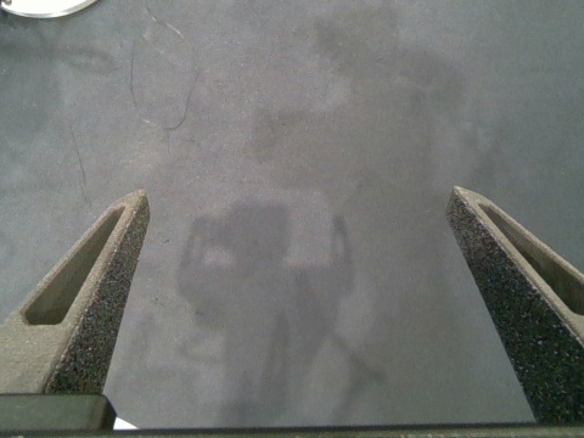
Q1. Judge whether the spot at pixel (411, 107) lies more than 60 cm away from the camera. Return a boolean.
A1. False

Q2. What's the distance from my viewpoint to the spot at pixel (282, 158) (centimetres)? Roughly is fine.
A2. 29

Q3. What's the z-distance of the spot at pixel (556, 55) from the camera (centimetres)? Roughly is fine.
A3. 31

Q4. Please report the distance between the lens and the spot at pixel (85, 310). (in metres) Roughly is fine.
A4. 0.08

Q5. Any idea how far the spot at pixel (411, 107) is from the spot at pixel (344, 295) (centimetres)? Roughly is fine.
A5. 15

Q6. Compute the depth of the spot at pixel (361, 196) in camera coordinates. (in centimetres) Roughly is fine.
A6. 30

